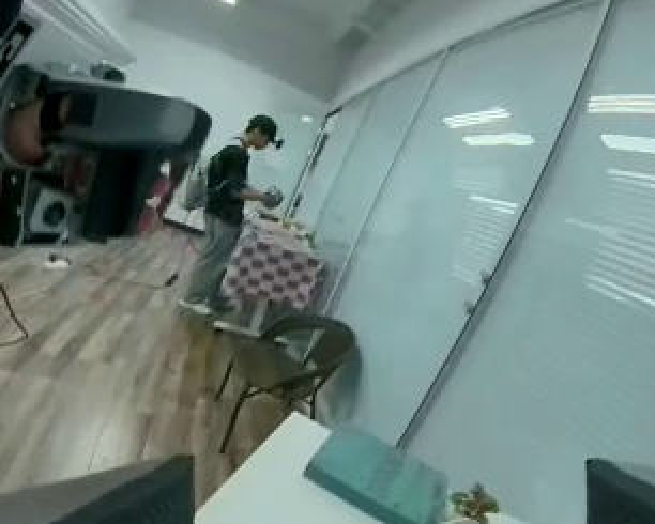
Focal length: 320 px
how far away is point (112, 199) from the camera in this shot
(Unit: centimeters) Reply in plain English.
In this image, the depth of point (112, 199) is roughly 19.2cm.
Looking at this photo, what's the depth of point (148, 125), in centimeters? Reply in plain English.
Point (148, 125) has a depth from the camera of 15.8cm.
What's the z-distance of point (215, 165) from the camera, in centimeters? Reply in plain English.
The range from the camera to point (215, 165) is 237.6cm.
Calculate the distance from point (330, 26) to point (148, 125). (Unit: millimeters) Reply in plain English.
The direct distance between point (330, 26) and point (148, 125) works out to 5260mm.
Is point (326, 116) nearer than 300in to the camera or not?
Yes
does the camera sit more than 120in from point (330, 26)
Yes
